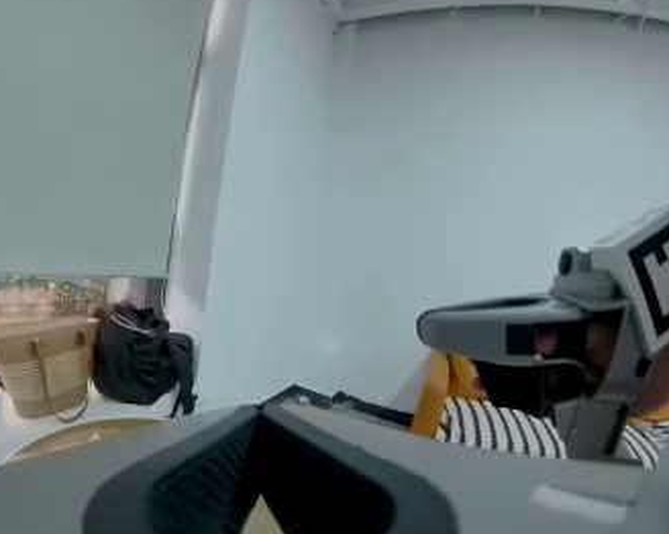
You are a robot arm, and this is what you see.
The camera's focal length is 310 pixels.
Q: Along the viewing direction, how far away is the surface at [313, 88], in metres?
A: 1.733 metres
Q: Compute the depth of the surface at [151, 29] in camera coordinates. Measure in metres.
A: 0.871 metres
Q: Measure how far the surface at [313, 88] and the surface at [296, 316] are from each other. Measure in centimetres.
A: 141.6 centimetres
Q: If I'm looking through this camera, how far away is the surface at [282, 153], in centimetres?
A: 149.2 centimetres
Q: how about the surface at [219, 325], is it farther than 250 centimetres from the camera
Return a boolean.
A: false
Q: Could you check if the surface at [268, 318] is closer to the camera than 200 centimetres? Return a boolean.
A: true
